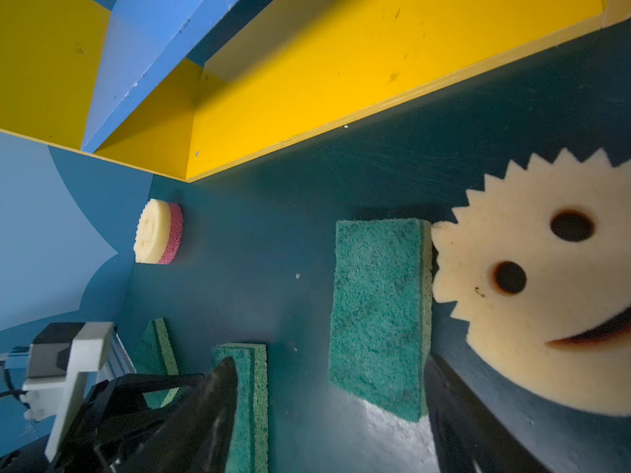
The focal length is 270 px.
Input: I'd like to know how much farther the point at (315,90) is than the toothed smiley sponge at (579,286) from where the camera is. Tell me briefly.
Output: Close to 15.7cm.
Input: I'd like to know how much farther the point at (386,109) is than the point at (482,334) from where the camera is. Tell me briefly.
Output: Close to 9.2cm.
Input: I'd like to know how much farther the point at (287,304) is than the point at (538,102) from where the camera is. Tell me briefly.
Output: Close to 12.2cm.
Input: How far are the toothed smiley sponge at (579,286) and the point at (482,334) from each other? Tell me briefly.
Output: Best guess: 4.3cm.
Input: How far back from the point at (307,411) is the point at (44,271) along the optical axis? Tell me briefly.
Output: I'd say 31.5cm.
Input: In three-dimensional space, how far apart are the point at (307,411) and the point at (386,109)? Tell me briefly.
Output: Roughly 25.4cm.
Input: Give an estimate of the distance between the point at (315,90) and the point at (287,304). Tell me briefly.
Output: approx 20.7cm
